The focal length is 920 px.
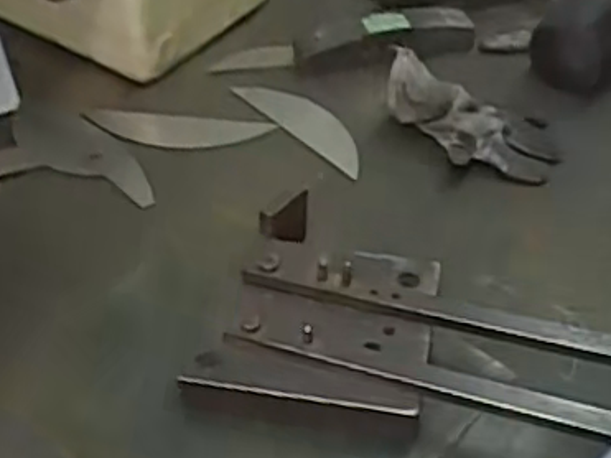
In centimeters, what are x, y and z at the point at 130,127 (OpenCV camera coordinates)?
(-13.5, -7.8, 74.4)

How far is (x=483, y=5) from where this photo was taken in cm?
85.0

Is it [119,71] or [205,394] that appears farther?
[119,71]

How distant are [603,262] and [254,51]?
34.0 centimetres

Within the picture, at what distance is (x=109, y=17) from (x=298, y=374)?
363 millimetres

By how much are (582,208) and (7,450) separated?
0.420 meters

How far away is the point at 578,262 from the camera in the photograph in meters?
0.618

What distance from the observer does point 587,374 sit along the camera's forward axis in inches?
21.48

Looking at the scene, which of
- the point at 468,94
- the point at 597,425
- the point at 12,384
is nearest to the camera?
the point at 597,425

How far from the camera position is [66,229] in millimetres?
645

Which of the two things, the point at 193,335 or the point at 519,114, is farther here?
the point at 519,114

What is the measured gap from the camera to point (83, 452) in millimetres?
517

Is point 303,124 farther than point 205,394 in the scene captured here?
Yes

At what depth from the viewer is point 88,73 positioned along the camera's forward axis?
0.789 metres

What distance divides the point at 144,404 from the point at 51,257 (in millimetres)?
143

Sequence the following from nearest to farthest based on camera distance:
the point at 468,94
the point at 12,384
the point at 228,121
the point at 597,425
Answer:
the point at 597,425 → the point at 12,384 → the point at 468,94 → the point at 228,121

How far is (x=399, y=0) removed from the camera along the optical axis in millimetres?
832

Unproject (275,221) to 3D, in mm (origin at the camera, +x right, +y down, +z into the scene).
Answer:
(-18, -4, 595)

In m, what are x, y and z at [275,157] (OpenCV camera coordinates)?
(-0.022, -0.053, 0.708)

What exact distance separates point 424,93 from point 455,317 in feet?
0.722

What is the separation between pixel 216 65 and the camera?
777 mm

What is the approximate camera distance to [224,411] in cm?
52.7

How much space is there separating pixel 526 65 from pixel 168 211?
1.108 feet
